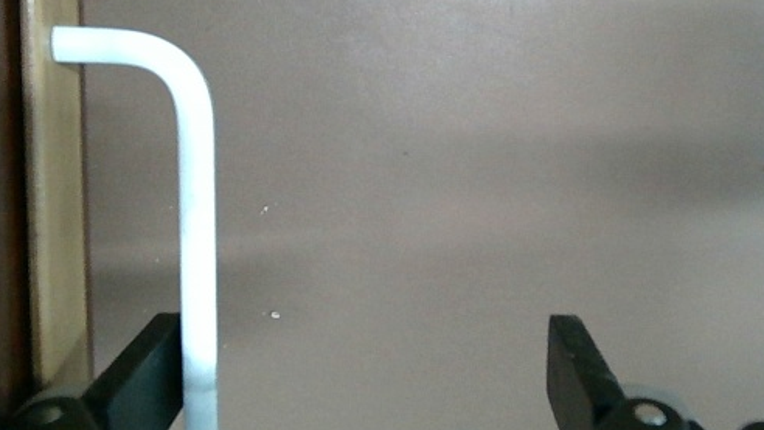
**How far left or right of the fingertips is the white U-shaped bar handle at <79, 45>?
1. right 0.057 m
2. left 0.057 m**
2

